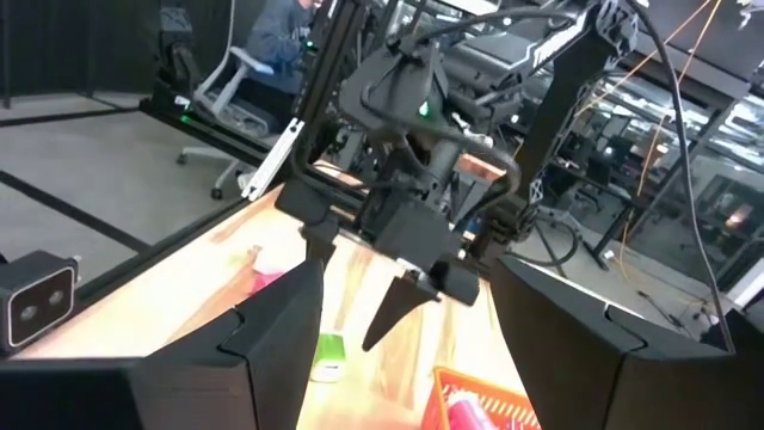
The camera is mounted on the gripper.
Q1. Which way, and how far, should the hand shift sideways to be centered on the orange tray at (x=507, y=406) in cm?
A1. Right 10.2 cm.

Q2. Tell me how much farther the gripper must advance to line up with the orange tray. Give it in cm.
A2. About 16.4 cm.

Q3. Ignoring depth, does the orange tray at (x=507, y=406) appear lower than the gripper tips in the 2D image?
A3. Yes.

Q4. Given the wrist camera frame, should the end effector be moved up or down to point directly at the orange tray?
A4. Down.

